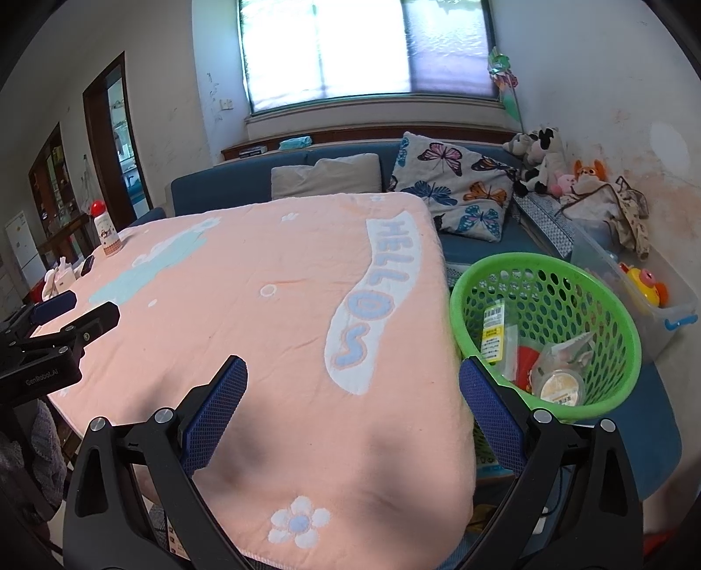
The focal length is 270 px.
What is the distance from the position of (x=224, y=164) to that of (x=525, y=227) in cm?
173.3

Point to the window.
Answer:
(367, 48)

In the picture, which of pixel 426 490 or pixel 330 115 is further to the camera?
pixel 330 115

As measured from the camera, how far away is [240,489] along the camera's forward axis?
5.97 inches

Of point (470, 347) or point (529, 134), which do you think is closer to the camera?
point (470, 347)

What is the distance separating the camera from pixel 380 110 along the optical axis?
168.2 cm

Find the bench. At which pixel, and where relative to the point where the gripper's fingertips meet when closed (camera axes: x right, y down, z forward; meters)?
(263, 307), offset (-0.117, -0.004, 0.206)

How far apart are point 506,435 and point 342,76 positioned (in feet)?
7.468

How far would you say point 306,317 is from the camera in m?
0.314

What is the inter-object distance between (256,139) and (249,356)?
220.4 cm

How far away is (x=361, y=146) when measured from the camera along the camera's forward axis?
4.160 feet

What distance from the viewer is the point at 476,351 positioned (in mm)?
225

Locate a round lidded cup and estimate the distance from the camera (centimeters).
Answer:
[561, 385], 24.0 centimeters

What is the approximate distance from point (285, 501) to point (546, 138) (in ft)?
4.635

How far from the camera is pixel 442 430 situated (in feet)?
0.611

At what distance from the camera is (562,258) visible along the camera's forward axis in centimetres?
71.7

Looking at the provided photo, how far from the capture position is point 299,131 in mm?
1837

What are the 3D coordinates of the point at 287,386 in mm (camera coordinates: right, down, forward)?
(-62, 98, 236)

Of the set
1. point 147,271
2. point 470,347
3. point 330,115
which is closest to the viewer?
point 470,347

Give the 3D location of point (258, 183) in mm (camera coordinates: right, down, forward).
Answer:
(-539, -559, 1396)
